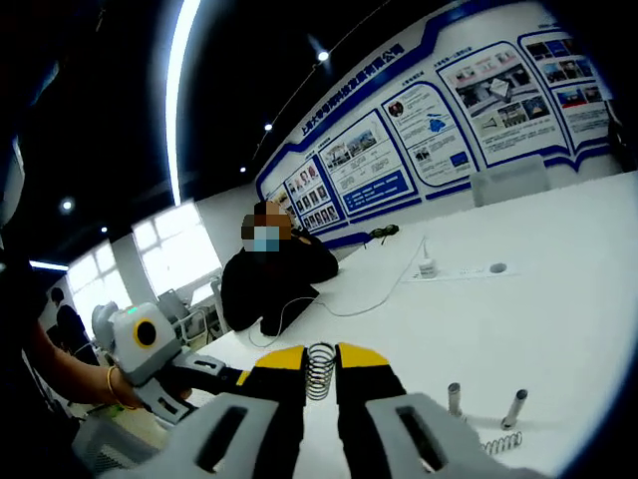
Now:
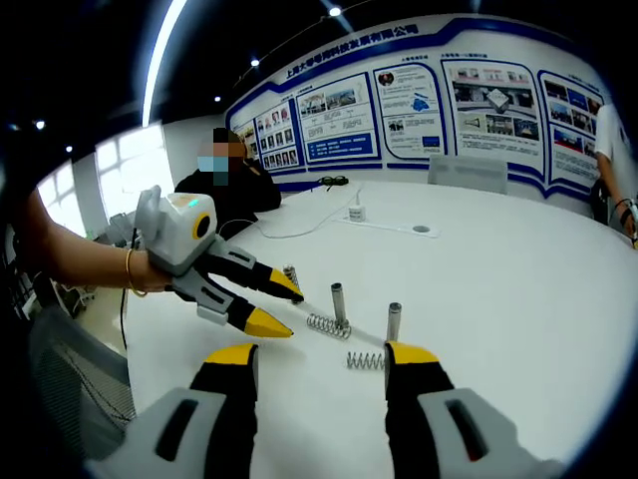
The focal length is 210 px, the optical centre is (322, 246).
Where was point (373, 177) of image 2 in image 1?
[419, 215]
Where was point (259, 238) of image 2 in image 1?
[328, 318]
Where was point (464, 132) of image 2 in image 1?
[485, 137]
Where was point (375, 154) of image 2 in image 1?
[411, 189]
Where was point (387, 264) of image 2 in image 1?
[482, 326]
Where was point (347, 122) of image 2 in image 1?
[374, 164]
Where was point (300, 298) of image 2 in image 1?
hidden
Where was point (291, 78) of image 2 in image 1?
[307, 134]
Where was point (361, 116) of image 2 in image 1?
[386, 154]
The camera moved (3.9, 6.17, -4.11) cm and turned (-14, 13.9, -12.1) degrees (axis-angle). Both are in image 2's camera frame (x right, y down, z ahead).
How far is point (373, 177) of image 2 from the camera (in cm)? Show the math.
Same point in image 1: (419, 215)
Lens distortion: too large to triangulate
Estimated depth ~ 236.6 cm
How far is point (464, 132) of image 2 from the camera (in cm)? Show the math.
Same point in image 1: (485, 137)
Lens distortion: too large to triangulate
Estimated depth ~ 141.1 cm
